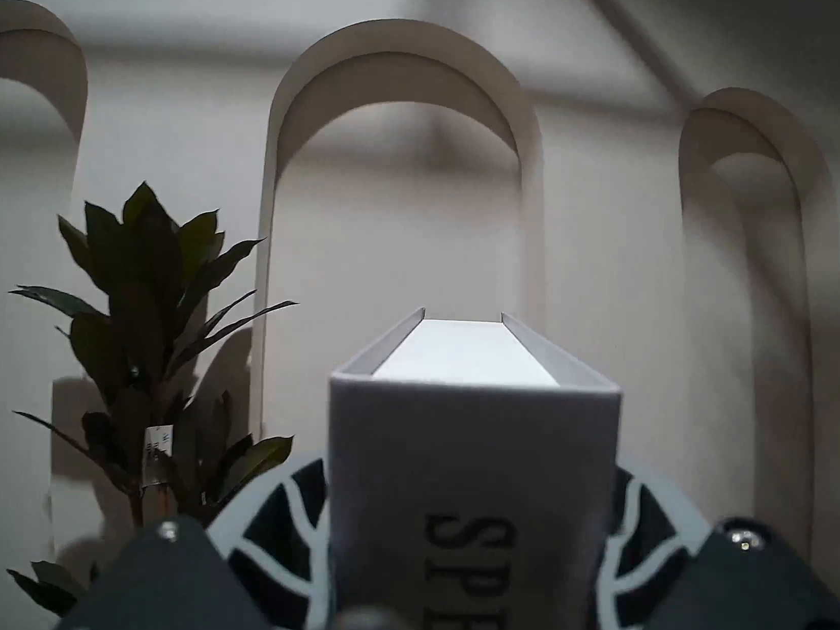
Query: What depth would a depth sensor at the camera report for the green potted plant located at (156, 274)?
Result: 0.918m
